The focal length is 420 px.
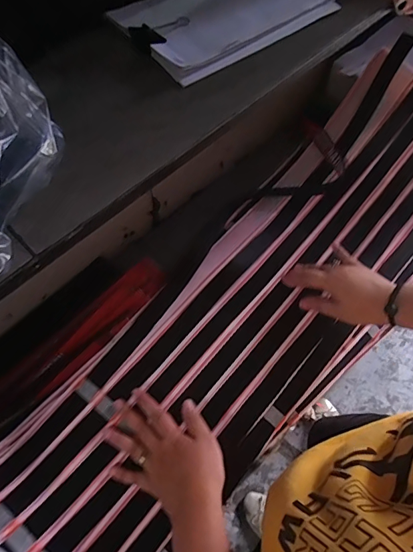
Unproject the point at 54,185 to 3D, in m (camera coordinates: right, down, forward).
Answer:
(-0.128, -0.076, 0.355)

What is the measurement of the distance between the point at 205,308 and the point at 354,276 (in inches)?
8.11

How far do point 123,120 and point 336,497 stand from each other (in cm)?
36.1

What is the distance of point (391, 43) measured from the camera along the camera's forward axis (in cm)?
66.7

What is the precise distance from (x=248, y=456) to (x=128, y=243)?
34.5 centimetres

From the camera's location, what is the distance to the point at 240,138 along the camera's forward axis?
72.5cm

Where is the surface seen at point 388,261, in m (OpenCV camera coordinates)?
(0.305, -0.025, 0.689)

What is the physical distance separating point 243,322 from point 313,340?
97 millimetres

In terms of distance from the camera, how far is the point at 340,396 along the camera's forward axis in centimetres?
129.6

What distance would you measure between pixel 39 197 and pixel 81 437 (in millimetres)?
312

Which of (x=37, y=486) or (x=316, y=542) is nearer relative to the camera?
(x=316, y=542)

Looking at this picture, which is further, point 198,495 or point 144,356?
point 144,356

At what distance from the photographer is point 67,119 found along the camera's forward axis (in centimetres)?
38.9

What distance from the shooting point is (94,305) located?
0.59 m

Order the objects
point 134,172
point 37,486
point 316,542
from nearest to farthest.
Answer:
point 316,542 < point 134,172 < point 37,486

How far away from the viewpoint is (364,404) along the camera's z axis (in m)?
1.28

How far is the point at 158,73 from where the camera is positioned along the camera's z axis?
422 mm

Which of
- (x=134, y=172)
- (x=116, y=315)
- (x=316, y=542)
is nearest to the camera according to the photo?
(x=316, y=542)

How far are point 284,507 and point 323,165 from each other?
52.0 centimetres

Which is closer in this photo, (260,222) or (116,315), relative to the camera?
(116,315)

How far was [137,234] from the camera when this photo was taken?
2.123 feet

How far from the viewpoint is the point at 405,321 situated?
492 millimetres

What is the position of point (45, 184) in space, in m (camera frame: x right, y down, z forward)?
(-0.134, -0.077, 0.353)
